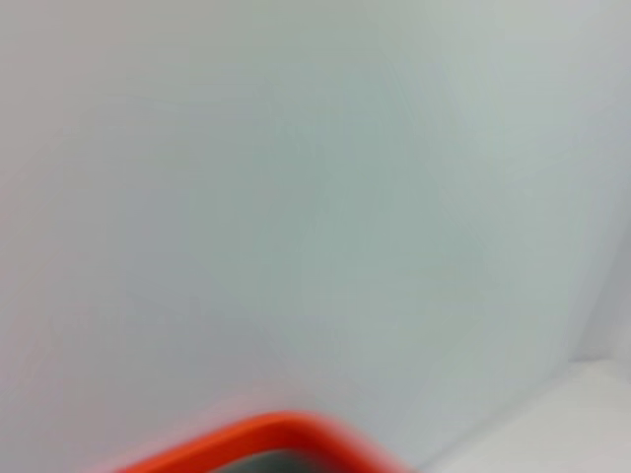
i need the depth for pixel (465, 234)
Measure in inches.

Roughly 18.4 inches

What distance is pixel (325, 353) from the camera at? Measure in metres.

Roughly 0.407 metres

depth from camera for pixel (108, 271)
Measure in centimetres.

Roughly 28.0 centimetres

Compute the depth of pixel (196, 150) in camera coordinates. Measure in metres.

Roughly 0.284 metres

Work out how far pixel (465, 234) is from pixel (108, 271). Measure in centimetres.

Roughly 28.5 centimetres

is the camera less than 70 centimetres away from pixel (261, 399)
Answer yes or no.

Yes

